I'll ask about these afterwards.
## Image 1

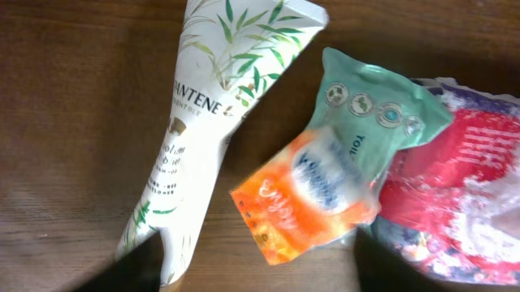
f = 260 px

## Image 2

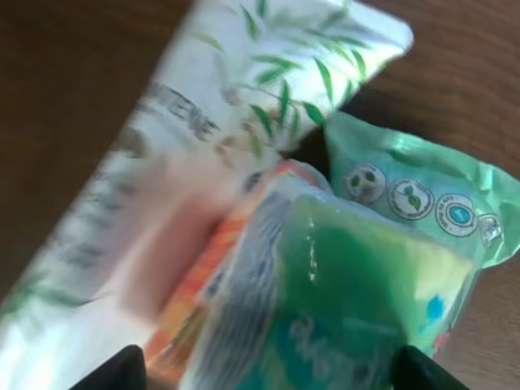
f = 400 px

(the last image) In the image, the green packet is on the right.
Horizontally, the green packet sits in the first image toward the right.
